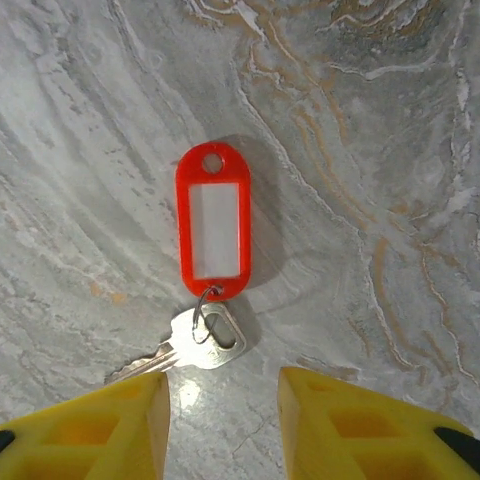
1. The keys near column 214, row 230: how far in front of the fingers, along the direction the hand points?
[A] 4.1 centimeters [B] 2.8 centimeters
A
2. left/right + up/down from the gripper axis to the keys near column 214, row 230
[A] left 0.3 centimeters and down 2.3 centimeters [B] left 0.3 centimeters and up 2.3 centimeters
B
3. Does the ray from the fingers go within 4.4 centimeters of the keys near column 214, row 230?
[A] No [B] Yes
B
